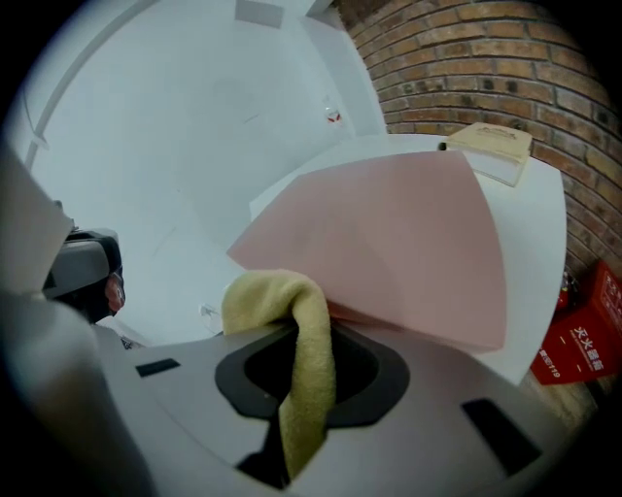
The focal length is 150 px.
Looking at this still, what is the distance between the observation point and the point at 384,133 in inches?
24.77

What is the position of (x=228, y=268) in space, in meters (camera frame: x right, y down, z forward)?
(-0.532, 0.133, 0.844)

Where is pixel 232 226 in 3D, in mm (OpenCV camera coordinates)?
(-438, -111, 735)

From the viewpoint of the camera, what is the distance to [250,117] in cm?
51.0

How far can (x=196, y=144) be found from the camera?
0.474 metres

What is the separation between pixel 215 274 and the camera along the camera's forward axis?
82.3 cm

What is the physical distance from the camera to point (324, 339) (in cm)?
8.2

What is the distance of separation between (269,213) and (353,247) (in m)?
0.174

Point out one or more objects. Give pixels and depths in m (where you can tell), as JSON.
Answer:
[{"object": "pink board", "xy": [389, 234]}, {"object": "cloth", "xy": [277, 295], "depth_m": 0.093}]

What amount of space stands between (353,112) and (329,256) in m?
0.778

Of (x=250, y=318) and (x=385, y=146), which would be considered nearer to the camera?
(x=250, y=318)

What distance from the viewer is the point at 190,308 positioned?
2.805 feet

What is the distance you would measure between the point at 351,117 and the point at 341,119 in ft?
0.247

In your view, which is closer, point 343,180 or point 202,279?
point 343,180

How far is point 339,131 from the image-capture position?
569 mm

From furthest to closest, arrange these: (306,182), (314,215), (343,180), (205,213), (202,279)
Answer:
(202,279), (205,213), (306,182), (343,180), (314,215)

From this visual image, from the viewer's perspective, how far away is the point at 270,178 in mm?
691

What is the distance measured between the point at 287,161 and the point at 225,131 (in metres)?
0.326
